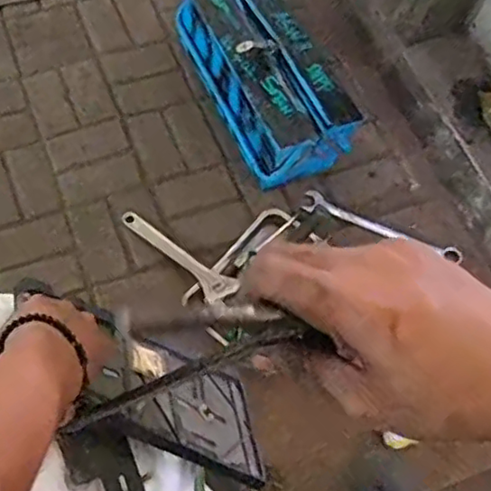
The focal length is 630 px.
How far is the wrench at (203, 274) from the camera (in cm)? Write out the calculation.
Edges: (121, 218), (235, 292)
True size parallel to the image plane ≈ 31.5 cm
Size in the image = sqrt((235 - 121)^2 + (292 - 218)^2) = 136 px
Distance from the camera = focal length * true size / size in the image = 630 * 31.5 / 136 = 145.9 cm
